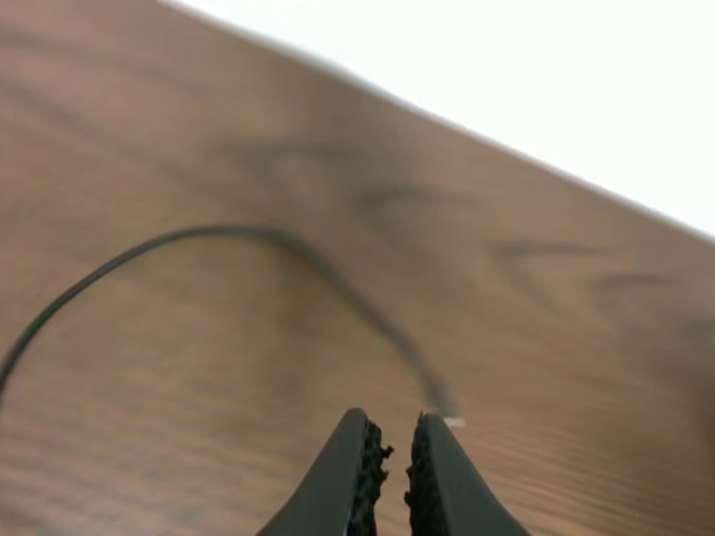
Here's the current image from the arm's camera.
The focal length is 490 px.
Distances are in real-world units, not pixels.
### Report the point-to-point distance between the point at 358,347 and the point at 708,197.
13.5 in

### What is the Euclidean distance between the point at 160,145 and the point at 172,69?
2.4 in

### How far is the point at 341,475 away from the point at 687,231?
19.2 in

